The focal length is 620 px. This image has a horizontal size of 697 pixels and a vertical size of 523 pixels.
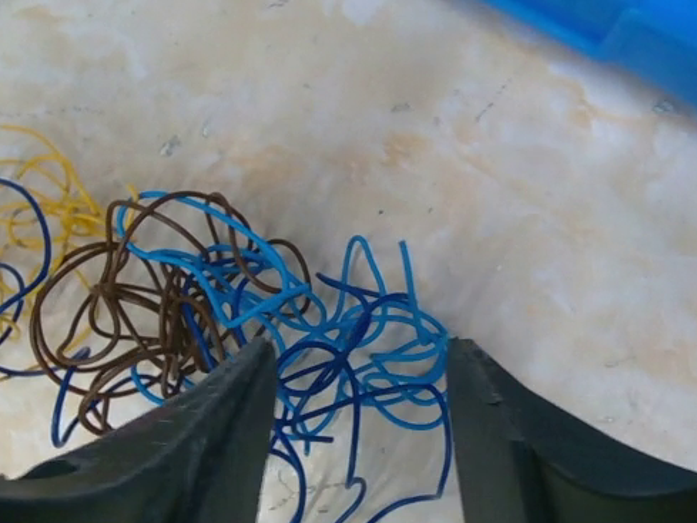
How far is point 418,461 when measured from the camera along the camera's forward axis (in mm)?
199

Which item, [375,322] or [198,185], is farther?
[198,185]

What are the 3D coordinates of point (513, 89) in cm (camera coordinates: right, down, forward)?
(5.5, -5.8, 20.4)

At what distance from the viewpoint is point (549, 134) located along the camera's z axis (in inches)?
7.86

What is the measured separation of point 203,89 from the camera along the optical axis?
22.9 cm

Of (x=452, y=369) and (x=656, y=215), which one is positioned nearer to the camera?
(x=452, y=369)

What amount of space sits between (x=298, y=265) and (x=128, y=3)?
12.3 cm

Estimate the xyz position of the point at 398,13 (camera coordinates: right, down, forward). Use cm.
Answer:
(1.8, -8.7, 21.5)

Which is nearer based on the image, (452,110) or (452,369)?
(452,369)

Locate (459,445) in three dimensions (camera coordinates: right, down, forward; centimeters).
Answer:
(2.3, 3.8, 12.5)

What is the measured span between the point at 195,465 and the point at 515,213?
0.146 meters

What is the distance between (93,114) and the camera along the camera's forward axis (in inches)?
9.35

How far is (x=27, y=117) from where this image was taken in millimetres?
244

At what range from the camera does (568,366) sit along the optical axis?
19.2 centimetres

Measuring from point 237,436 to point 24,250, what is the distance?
17.2 cm

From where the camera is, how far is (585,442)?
81 mm

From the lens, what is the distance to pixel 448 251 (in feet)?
0.667

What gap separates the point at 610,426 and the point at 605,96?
0.348ft

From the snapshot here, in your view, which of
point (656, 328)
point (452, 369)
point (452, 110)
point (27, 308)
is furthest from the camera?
point (27, 308)

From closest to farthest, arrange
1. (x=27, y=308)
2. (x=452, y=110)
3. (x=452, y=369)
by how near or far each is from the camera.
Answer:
(x=452, y=369) < (x=452, y=110) < (x=27, y=308)

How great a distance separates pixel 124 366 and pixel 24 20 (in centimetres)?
14.6

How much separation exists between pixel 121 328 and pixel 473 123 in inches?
5.56

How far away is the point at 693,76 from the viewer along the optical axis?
15.3 cm
